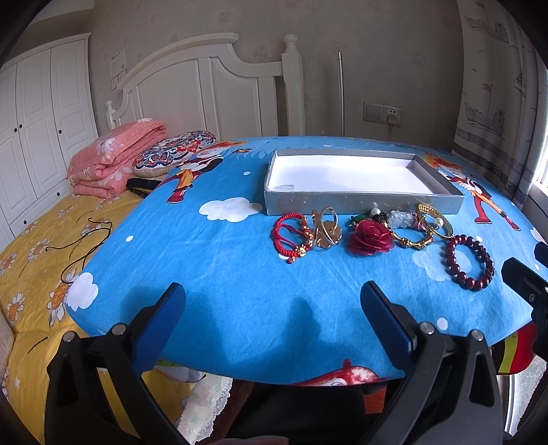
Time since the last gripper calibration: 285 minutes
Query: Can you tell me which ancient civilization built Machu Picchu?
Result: Machu Picchu was built by the Inca civilization in the 15th century.
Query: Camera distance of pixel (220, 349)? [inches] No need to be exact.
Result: 5
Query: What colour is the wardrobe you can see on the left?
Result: The wardrobe on the left is white.
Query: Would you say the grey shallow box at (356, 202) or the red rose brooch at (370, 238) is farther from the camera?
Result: grey shallow box
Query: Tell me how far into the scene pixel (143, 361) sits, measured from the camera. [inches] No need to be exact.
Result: 2
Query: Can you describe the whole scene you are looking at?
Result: I see a bedroom with a round table covered in a patterned cloth, holding a shallow open container and several pieces of jewellery. Behind it are a bed with a headboard and folded bedding, a wardrobe to the left and a curtain to the right. My gripper's dark fingers show along the lower part and right edge of the view.
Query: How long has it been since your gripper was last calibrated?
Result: It has been 285 minutes since my gripper was last calibrated.
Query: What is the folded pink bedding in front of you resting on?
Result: The folded pink bedding is resting on the bed, near the headboard.
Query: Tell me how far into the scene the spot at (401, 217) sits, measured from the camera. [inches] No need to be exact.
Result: 8
